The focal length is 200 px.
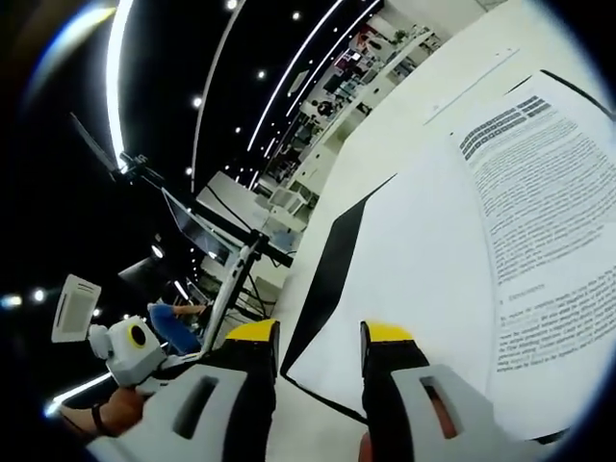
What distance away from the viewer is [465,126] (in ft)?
0.558

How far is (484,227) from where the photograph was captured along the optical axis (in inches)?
4.36

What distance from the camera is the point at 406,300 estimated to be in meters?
0.151

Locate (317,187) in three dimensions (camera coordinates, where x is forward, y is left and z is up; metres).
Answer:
(2.807, -0.016, 0.682)

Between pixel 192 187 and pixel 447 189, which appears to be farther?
pixel 192 187

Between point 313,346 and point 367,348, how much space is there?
180 mm

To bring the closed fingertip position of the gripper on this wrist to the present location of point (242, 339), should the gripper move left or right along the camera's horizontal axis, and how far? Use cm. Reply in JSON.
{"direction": "left", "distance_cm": 3.5}

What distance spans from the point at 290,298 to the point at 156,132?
3205mm

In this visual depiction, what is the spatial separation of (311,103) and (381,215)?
18.770 feet

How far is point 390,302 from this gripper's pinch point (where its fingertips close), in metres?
0.075

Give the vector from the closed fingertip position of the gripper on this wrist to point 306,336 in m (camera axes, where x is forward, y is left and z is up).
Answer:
(0.141, 0.018, -0.083)

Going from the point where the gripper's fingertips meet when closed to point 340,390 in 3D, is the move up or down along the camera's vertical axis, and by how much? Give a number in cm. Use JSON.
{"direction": "down", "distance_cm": 8.1}

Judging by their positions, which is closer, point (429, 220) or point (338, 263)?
point (429, 220)

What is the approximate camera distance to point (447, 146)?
19.3 centimetres

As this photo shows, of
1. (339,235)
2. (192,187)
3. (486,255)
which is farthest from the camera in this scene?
(192,187)

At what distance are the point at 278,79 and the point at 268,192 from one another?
2960 millimetres

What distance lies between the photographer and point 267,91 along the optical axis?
3.931m

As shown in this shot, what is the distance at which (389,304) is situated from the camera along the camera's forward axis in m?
0.167

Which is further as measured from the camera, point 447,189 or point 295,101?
point 295,101

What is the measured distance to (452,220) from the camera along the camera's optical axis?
14.6 cm

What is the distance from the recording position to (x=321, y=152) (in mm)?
2430

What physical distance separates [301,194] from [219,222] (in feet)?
8.830

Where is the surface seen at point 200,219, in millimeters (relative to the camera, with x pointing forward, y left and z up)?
(389, 249, 34)

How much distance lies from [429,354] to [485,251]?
0.078m

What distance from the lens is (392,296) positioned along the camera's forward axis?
6.68 inches

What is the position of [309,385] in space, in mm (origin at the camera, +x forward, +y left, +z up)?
(188, 8, -172)

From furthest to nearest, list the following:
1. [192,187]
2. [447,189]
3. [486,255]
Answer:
[192,187] → [447,189] → [486,255]
